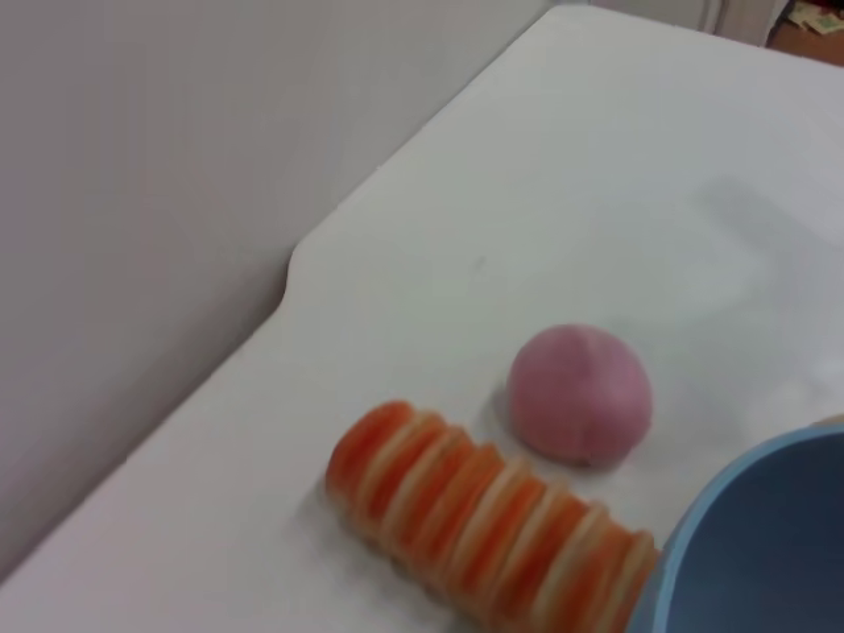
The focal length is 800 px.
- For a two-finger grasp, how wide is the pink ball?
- 63 millimetres
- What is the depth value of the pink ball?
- 339 millimetres
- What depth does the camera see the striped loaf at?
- 300 millimetres
